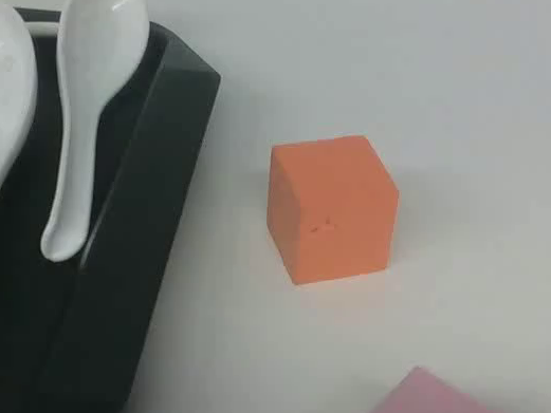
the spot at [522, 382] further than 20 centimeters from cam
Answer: yes
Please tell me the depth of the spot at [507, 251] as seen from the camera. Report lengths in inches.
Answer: 13.6 inches
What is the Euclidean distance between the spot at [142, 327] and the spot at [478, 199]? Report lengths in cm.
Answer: 14.6 centimeters
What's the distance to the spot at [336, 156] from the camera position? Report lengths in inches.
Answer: 12.6 inches
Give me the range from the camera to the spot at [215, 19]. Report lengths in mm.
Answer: 465 millimeters
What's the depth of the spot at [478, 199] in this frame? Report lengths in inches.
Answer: 14.4 inches
